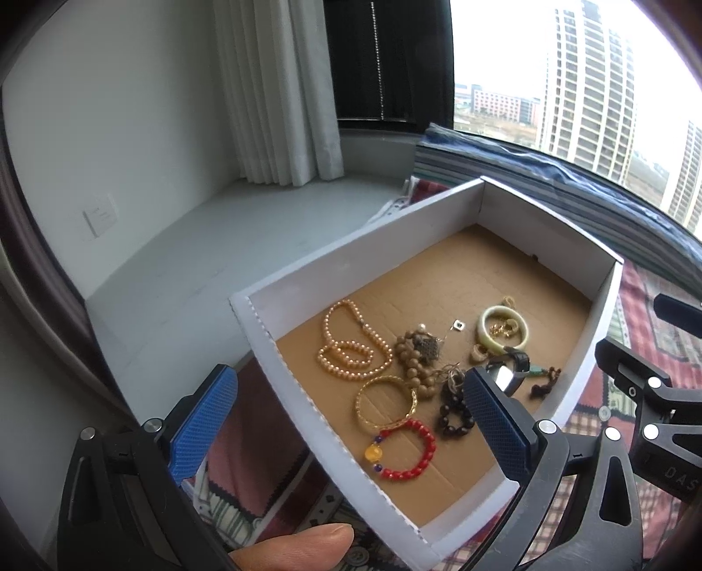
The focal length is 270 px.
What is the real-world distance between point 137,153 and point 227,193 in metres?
0.333

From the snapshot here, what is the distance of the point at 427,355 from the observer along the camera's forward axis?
1.003 ft

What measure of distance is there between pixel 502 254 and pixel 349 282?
284mm

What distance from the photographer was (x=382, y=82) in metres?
0.619

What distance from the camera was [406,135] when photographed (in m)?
0.652

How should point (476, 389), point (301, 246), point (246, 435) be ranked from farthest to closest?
1. point (301, 246)
2. point (246, 435)
3. point (476, 389)

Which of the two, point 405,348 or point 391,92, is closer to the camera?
point 405,348

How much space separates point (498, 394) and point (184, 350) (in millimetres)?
424

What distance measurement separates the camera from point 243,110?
23.87 inches

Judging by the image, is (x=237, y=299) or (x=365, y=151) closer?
(x=237, y=299)

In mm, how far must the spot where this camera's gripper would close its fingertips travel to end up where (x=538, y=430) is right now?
92

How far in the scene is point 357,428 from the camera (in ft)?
0.863

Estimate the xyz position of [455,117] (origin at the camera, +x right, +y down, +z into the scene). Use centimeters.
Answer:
(30.6, -49.7, 61.6)

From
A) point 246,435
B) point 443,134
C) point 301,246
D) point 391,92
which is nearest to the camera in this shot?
point 246,435

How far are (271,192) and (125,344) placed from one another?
552 millimetres

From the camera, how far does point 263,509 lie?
0.198 meters

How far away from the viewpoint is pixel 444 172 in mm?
583

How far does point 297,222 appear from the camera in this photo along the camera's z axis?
581mm

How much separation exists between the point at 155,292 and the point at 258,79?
0.588 m

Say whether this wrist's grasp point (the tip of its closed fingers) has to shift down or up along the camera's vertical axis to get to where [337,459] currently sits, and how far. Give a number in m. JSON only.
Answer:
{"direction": "down", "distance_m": 0.079}

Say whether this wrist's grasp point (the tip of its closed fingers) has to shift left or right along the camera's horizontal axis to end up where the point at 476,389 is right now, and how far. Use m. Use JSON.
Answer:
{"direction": "right", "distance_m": 0.051}

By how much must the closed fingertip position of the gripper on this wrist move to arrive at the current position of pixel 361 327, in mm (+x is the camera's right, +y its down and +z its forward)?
(17, 12, 225)

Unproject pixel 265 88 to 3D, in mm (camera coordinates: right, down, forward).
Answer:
(-213, -522, 529)

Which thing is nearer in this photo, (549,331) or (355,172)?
(549,331)

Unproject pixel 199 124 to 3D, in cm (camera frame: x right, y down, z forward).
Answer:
(-45.3, -50.8, 61.9)

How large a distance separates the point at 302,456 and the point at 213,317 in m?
0.270

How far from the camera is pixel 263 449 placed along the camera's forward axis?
24.9cm
